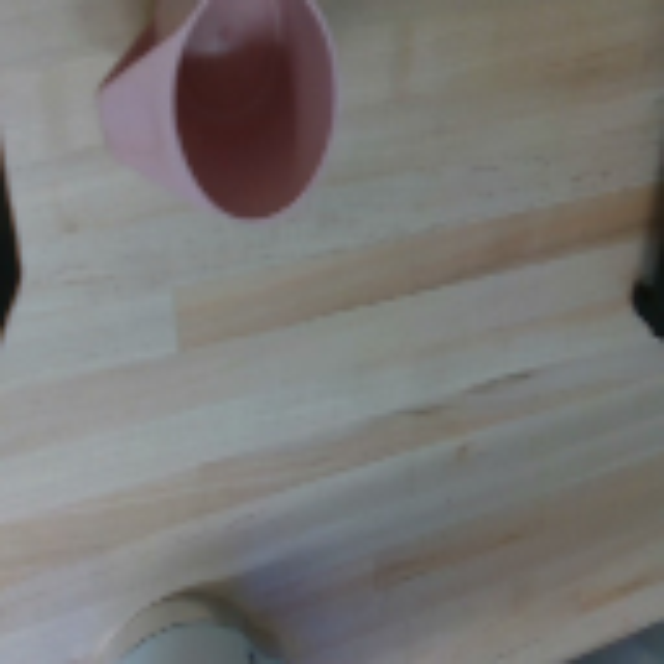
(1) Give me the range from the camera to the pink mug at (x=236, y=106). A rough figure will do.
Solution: It's about 37 centimetres away.
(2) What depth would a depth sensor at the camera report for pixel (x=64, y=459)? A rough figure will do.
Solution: Estimated at 42 centimetres.
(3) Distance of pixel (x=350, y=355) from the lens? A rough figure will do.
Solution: 46 centimetres.
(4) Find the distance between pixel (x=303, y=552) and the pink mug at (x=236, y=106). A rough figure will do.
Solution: Close to 27 centimetres.
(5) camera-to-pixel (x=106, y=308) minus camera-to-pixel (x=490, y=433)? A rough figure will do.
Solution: Roughly -15 centimetres.
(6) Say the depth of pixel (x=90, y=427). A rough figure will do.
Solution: The camera is 41 centimetres from pixel (x=90, y=427).
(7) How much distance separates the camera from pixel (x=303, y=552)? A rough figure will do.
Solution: Pixel (x=303, y=552) sits about 51 centimetres away.
